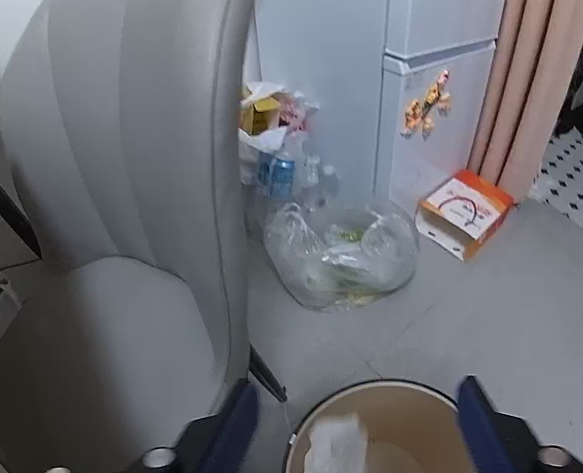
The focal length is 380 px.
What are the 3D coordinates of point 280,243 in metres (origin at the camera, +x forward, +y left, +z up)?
(0.892, 0.027, -0.016)

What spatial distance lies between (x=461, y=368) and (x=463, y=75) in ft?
2.484

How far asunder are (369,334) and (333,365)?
0.123 metres

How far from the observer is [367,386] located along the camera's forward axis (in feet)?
1.376

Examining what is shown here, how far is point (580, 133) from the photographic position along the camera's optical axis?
157.6 cm

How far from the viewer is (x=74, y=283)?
0.552m

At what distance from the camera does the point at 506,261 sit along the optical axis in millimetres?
1020

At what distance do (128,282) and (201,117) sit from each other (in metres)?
0.367

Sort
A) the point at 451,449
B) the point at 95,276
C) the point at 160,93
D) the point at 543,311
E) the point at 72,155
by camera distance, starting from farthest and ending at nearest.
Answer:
1. the point at 543,311
2. the point at 95,276
3. the point at 72,155
4. the point at 451,449
5. the point at 160,93

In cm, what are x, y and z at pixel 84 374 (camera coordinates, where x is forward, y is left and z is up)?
(44.0, 29.3, -17.4)

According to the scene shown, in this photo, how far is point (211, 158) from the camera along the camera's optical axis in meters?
0.278

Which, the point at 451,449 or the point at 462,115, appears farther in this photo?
the point at 462,115

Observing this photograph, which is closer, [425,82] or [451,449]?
[451,449]

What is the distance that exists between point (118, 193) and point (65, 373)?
262 mm

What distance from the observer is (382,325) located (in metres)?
0.924

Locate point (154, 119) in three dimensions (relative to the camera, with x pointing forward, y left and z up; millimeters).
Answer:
(378, 150, 128)

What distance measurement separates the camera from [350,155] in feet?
3.228

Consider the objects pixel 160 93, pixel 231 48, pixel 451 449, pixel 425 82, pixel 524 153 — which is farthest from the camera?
pixel 524 153

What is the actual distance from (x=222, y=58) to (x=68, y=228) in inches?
17.12

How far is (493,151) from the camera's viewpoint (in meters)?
1.075

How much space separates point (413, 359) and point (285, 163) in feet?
1.865

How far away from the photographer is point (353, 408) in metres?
0.445

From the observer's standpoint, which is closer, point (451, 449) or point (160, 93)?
point (160, 93)
